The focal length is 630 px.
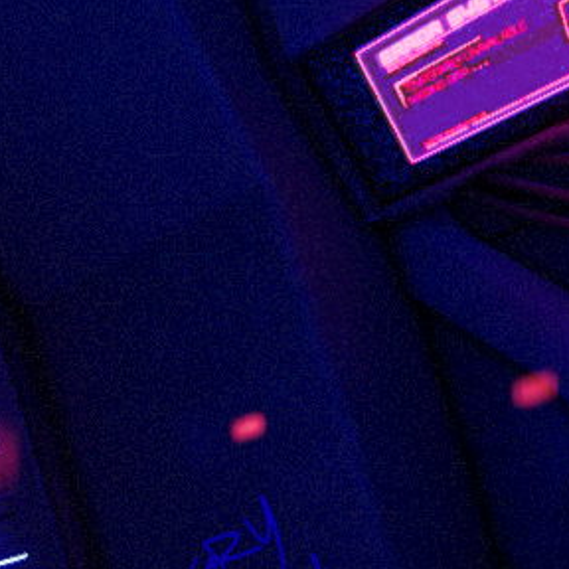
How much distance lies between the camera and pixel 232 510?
4517 millimetres

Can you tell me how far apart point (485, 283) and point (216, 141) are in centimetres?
277

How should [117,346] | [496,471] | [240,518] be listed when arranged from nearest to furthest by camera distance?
[240,518] < [117,346] < [496,471]

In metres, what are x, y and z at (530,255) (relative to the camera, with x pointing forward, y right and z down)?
(7.48, 2.97, -0.32)

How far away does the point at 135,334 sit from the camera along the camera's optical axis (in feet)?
16.7

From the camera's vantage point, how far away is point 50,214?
525 cm

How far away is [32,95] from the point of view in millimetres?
4966

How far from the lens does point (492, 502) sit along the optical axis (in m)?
5.87

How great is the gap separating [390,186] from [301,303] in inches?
76.2

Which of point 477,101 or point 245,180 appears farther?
point 477,101

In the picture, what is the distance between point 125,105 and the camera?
475 centimetres

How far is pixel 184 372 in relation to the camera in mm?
4819

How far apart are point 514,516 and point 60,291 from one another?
4.61 meters

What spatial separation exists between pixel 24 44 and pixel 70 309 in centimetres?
185

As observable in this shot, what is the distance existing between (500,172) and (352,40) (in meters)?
1.70

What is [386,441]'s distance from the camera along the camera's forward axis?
14.8 feet

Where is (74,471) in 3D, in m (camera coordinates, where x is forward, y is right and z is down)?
(5.32, -1.72, 1.58)

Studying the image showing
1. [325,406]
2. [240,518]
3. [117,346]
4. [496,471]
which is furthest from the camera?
[496,471]

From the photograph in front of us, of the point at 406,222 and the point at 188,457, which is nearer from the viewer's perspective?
the point at 188,457

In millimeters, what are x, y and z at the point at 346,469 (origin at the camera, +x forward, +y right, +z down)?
(4084, 421, 1247)

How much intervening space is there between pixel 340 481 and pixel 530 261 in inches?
179

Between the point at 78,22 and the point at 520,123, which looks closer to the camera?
the point at 78,22

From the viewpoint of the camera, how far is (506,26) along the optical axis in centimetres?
492
